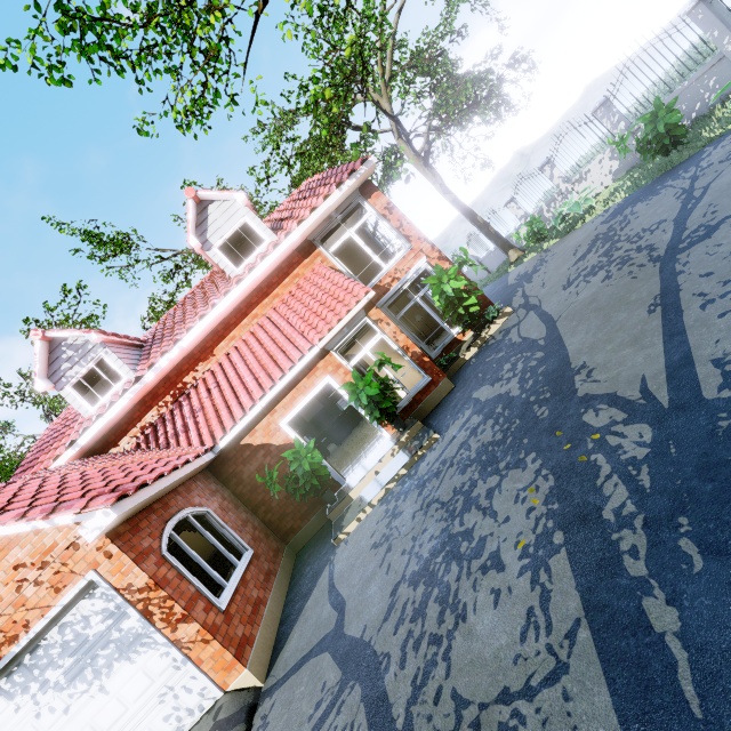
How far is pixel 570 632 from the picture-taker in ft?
7.99

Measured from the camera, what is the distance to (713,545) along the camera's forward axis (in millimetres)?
2172

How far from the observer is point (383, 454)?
8516mm

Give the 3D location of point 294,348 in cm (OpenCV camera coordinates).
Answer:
(-182, -42, 932)

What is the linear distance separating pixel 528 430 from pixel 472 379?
3.96 m

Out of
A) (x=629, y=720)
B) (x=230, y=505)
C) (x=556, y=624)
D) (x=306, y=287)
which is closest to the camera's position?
(x=629, y=720)

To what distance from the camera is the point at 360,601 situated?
193 inches

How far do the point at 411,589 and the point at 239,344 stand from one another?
876 centimetres

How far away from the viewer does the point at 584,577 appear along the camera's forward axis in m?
2.66

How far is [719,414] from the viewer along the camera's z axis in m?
2.82

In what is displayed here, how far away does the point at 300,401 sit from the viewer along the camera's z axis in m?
9.27

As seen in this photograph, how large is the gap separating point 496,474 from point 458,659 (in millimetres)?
2176

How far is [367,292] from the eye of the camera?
9.33 meters

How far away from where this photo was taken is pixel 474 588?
343cm

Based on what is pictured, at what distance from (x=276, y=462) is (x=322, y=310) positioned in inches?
160

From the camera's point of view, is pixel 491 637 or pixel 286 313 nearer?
pixel 491 637

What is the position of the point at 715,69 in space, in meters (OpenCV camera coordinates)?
(9.00, -7.62, 9.40)

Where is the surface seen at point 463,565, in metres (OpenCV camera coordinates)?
(1.02, 2.09, 3.81)

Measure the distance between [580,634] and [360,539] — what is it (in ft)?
15.4

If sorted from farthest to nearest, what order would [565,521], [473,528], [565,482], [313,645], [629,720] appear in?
[313,645], [473,528], [565,482], [565,521], [629,720]

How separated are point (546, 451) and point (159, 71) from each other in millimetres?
10704

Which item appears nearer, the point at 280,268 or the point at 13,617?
the point at 13,617

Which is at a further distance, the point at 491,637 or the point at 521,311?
the point at 521,311
